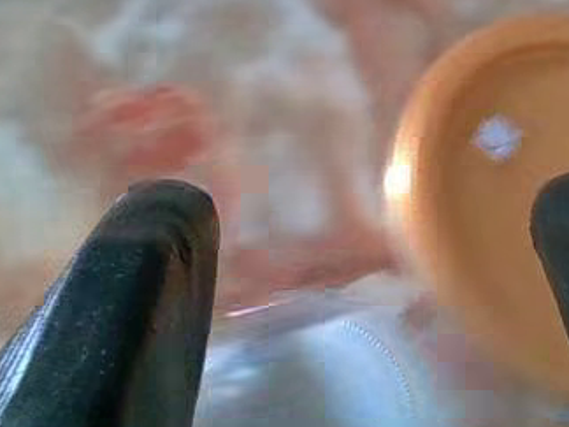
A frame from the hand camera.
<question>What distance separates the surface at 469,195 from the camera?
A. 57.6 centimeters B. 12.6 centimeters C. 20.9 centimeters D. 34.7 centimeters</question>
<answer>C</answer>
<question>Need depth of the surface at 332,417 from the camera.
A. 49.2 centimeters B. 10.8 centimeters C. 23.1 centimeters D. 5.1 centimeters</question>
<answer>C</answer>
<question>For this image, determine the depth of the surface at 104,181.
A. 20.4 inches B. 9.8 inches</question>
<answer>B</answer>
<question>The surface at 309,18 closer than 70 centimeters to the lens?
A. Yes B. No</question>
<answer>A</answer>
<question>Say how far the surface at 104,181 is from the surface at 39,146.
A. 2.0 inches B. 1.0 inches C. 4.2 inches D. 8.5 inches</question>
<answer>B</answer>
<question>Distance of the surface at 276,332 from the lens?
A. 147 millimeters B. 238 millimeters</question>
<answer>B</answer>
